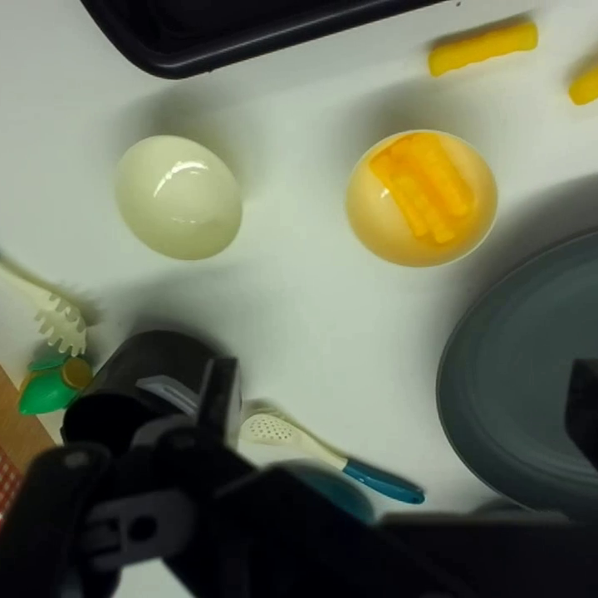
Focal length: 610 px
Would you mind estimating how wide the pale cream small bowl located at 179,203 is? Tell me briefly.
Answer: Roughly 8.0 cm.
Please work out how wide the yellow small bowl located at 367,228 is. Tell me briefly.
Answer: 8.1 cm
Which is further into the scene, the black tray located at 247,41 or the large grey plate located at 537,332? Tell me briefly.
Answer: The large grey plate is further.
